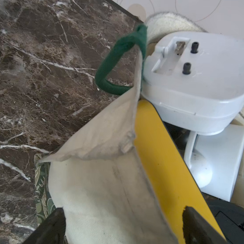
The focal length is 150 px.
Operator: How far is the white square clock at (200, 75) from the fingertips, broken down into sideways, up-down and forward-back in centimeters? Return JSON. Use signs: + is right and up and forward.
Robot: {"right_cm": 6.3, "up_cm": 7.2, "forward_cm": 6.6}
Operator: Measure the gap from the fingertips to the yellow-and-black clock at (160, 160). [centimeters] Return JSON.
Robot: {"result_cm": 4.4}
